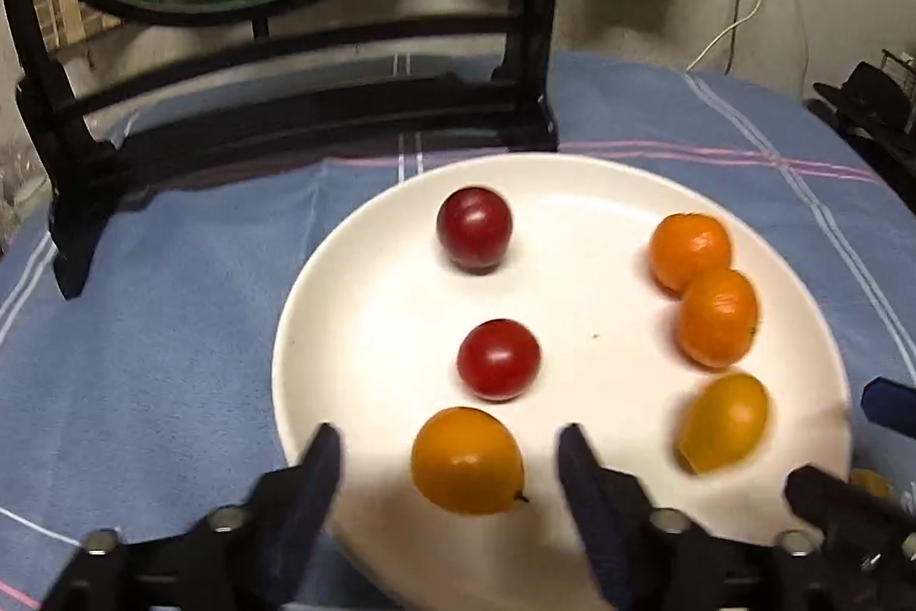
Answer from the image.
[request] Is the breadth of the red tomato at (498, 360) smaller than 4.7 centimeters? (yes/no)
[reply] Yes
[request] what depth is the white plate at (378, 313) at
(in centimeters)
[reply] It's roughly 21.0 centimeters from the lens.
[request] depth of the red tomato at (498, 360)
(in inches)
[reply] I'd say 6.6 inches.
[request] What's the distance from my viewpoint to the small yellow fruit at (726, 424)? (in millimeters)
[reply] I'd say 138 millimeters.
